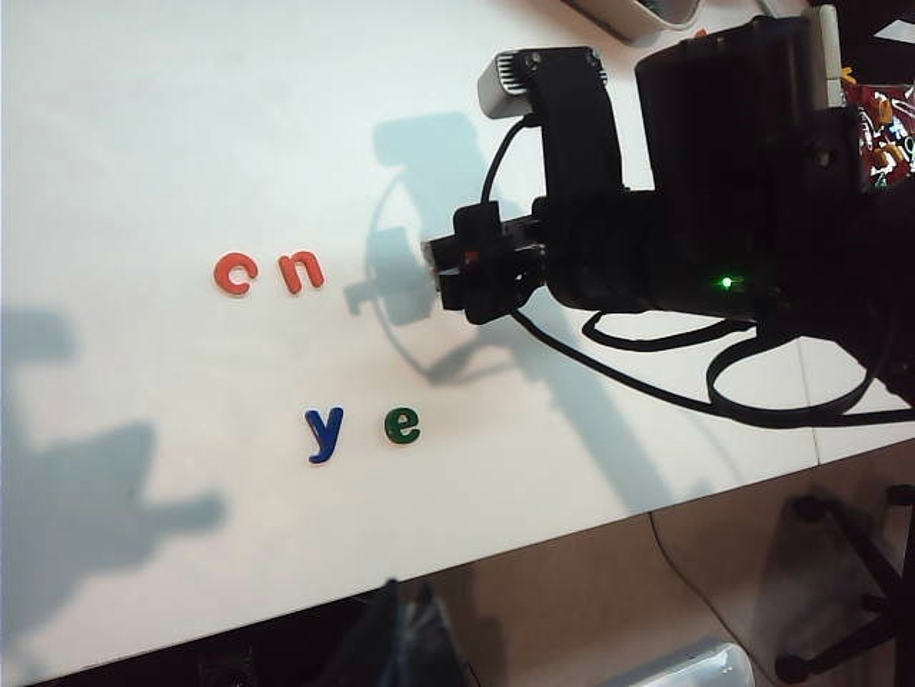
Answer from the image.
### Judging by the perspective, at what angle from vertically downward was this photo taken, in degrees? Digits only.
28

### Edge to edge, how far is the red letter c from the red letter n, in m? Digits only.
0.014

